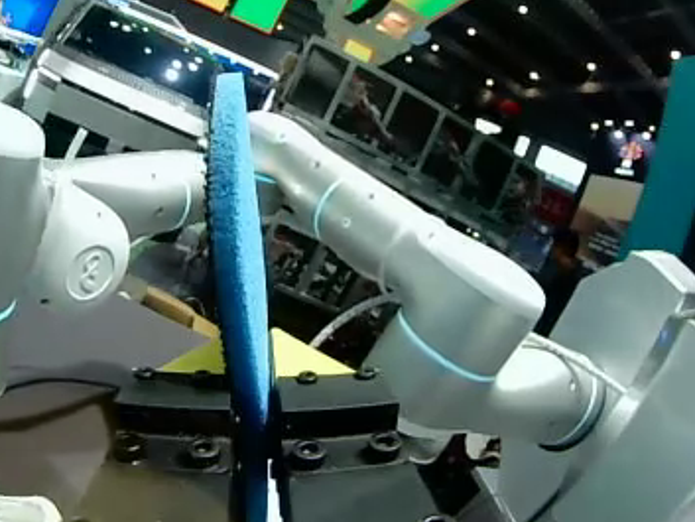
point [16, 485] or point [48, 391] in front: Point [16, 485].
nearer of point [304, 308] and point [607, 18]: Point [304, 308].
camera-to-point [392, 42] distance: 5.85 m.
